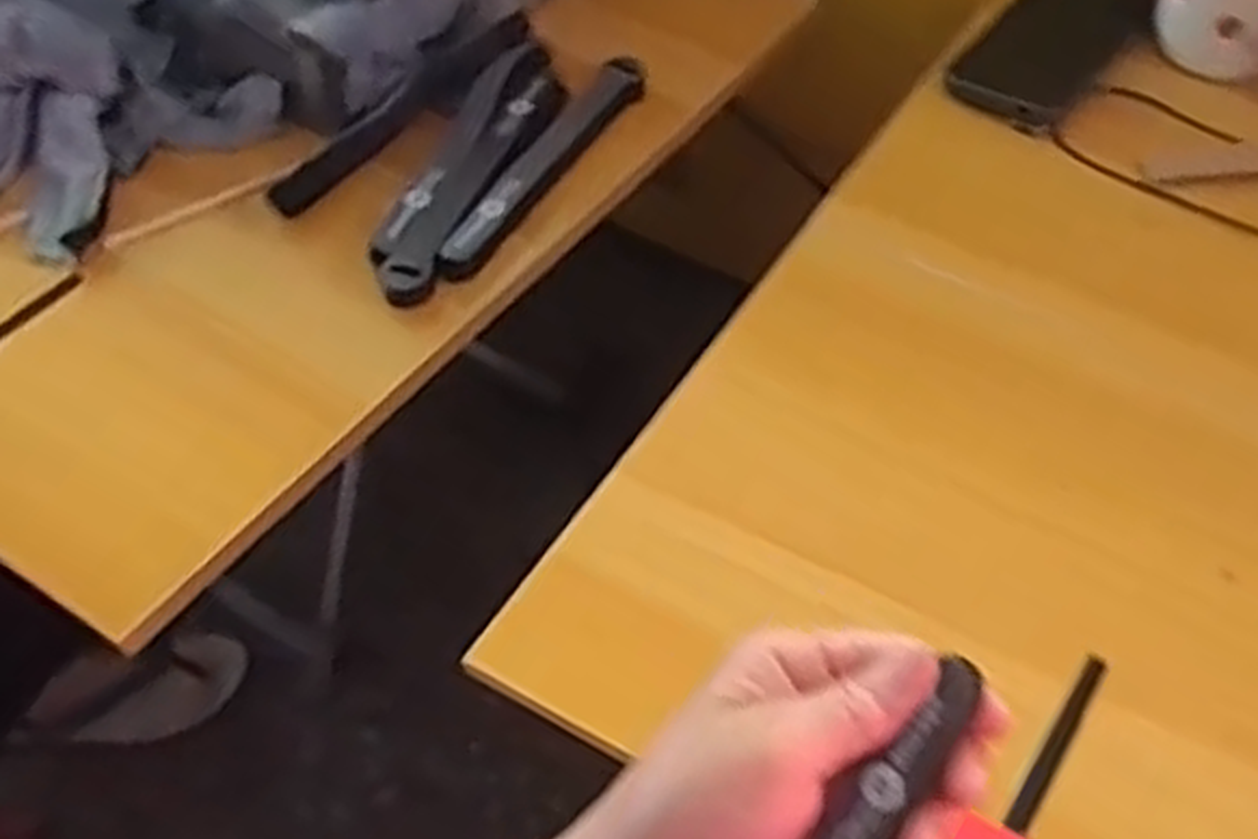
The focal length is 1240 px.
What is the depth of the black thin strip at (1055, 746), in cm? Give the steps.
Edges: (1099, 657), (1012, 831)
True size: about 7.7 cm
Size in the image = sqrt((1099 - 1012)^2 + (831 - 657)^2) = 195 px
Distance = focal length * true size / size in the image = 1240 * 7.7 / 195 = 49.0 cm
